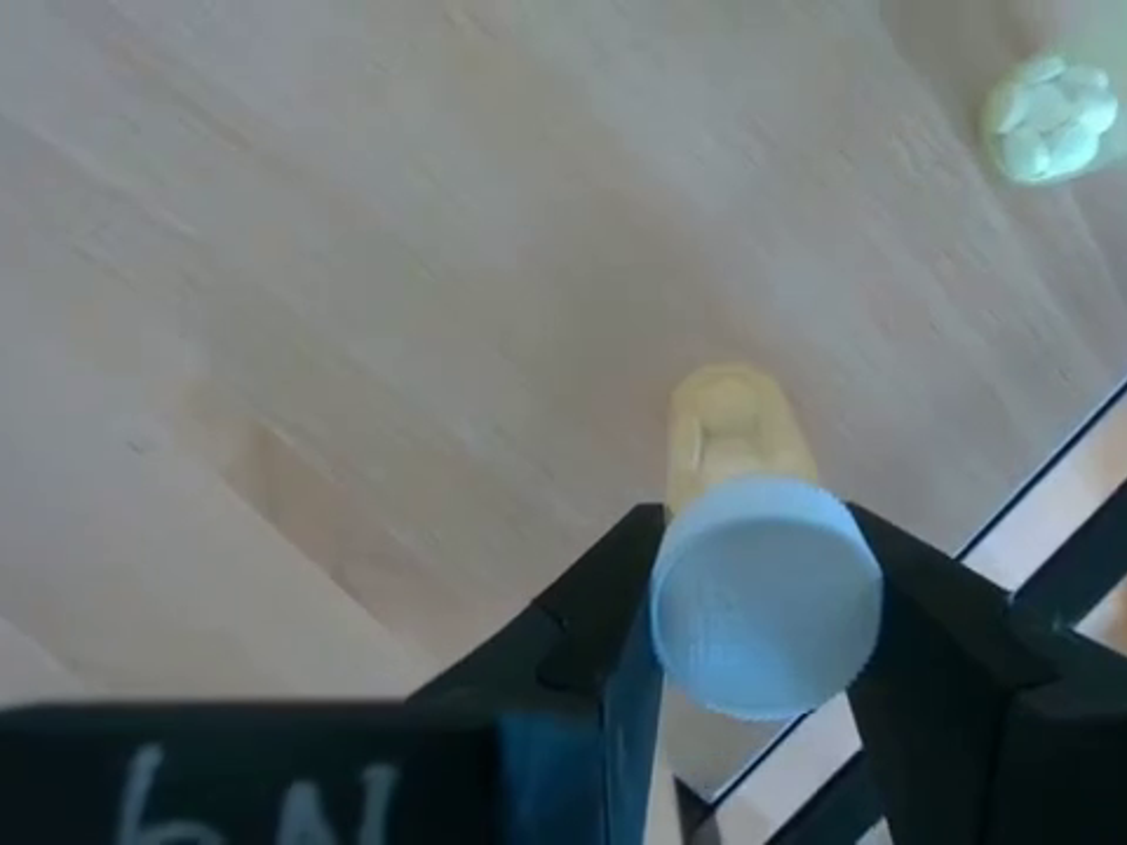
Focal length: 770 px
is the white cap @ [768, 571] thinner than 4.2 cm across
Yes.
